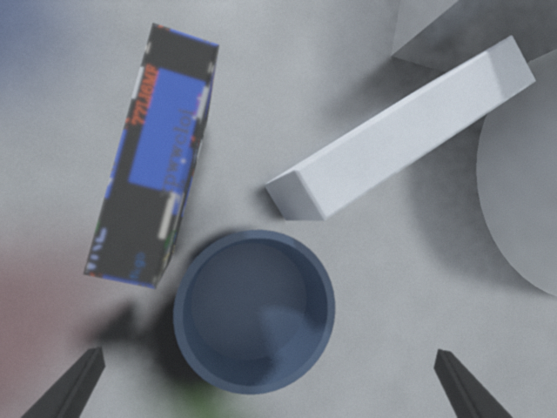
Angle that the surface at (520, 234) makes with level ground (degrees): 87
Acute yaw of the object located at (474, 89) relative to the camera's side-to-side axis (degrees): 32
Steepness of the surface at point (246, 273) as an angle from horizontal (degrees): 0
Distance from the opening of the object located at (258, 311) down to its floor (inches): 0.7
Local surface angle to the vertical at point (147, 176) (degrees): 90
